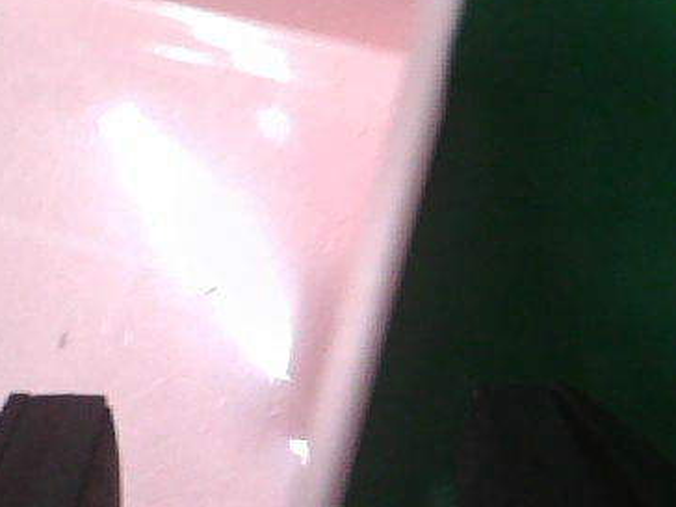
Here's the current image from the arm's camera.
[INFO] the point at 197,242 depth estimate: 21.0 cm
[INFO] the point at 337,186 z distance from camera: 20.8 cm
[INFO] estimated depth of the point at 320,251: 20.7 cm
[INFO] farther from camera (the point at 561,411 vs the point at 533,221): the point at 533,221
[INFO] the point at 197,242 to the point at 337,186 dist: 3.4 cm
